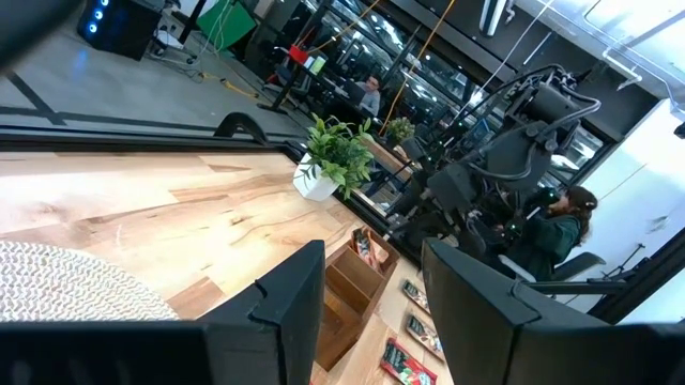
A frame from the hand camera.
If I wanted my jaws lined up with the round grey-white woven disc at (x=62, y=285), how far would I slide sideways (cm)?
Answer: It's 20.2 cm to the left.
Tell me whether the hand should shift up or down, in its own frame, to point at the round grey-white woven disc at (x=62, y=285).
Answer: Shift down.
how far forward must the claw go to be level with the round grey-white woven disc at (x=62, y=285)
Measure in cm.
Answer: 10.2 cm in the pointing direction.
